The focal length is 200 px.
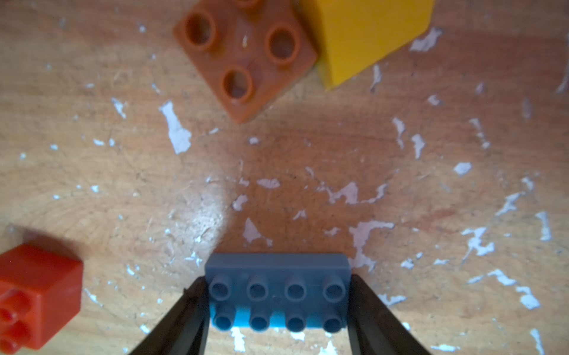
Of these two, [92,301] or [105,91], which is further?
[92,301]

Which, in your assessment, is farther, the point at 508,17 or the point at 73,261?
the point at 73,261

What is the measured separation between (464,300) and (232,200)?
0.12 metres

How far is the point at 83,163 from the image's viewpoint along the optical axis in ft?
0.30

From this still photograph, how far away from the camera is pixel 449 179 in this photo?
0.09 metres

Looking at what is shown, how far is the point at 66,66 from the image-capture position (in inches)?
3.18

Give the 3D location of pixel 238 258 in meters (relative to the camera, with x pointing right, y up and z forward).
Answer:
(-0.018, -0.036, 0.089)

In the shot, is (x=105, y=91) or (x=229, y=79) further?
(x=105, y=91)

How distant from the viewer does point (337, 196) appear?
0.09 m

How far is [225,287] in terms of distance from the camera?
0.09 meters

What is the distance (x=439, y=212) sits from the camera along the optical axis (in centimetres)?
8.8

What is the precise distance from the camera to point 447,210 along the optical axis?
8.8cm

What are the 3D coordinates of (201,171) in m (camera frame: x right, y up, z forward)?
(-0.034, 0.001, 0.088)

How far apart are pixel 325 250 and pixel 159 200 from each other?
8.1cm

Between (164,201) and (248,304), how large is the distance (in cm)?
5.8

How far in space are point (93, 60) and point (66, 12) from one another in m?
0.02

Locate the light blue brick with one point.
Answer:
(277, 266)

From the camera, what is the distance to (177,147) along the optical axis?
0.09 meters
